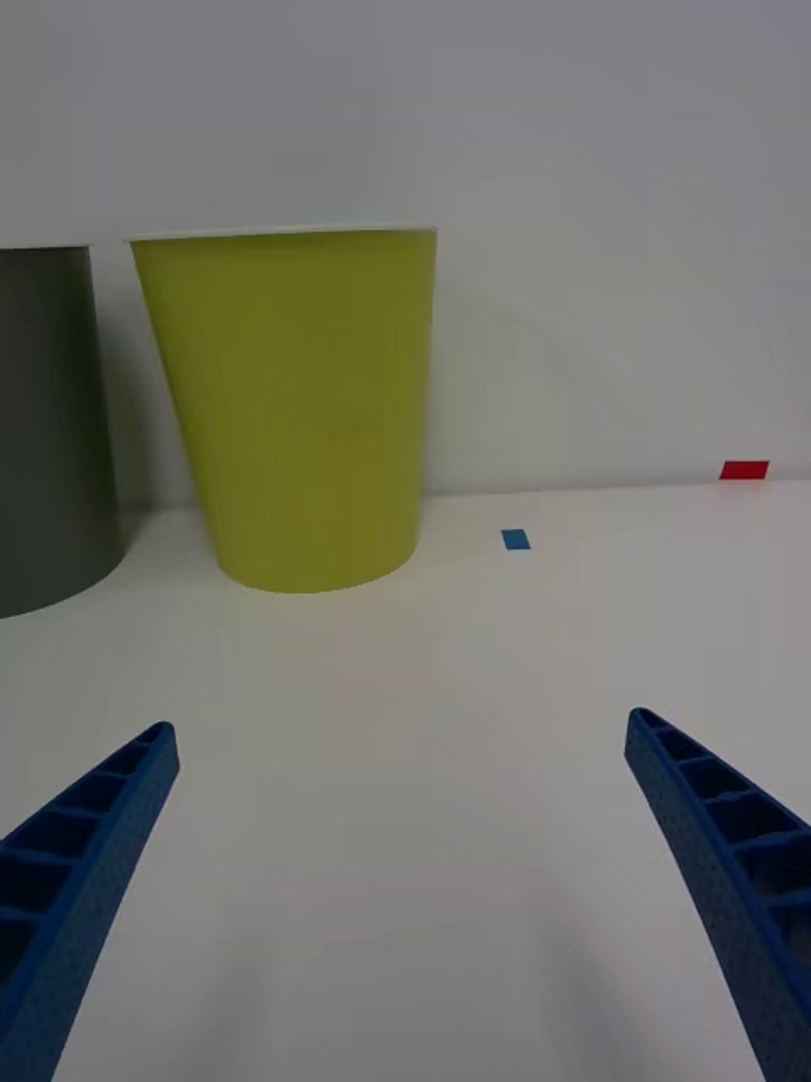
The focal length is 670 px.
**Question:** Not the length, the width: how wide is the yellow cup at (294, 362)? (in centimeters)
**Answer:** 16.7

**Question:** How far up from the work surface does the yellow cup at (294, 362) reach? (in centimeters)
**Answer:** 22.3

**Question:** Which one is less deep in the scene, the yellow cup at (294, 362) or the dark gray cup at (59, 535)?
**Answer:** yellow cup

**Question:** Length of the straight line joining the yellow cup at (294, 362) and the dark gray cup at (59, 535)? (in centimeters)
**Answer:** 20.5

